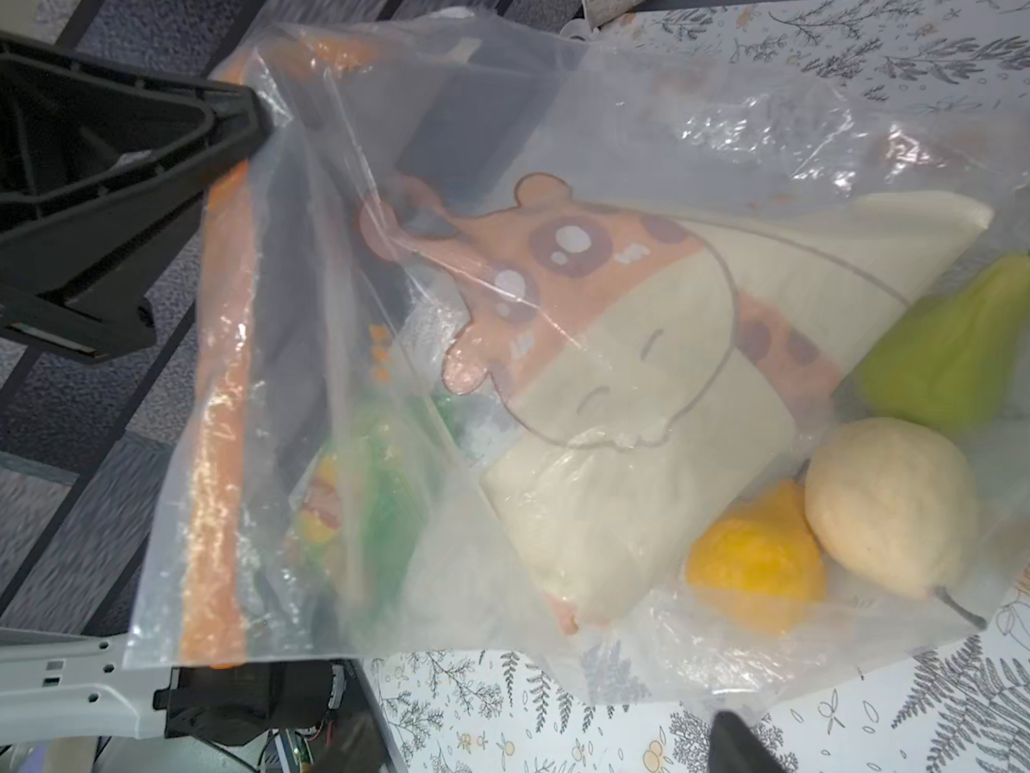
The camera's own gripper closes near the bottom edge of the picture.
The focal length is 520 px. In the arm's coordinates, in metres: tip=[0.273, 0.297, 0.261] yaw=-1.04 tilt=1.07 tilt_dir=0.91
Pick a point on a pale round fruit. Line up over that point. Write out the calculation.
Pale round fruit: at (889, 483)
Spot straight below the gripper: (803, 748)
Error right in the picture ≈ 0.068 m
Error up in the picture ≈ 0.081 m
Picture right, in the arm's axes = (cos(yaw), sin(yaw)) = (cos(-1.04), sin(-1.04)) = (0.506, -0.862)
Picture up, in the arm's axes = (-sin(yaw), cos(yaw)) = (0.862, 0.506)
Move = error right × picture right + error up × picture up = 0.068 × (0.506, -0.862) + 0.081 × (0.862, 0.506) = (0.104, -0.018) m
New position = tip + move = (0.273, 0.297) + (0.104, -0.018) = (0.377, 0.279) m
Distance to move = √(0.104² + (-0.018)²) = 0.106 m
Lined up to begin with (within 0.02 m)? 0.106 ≥ 0.02, so no
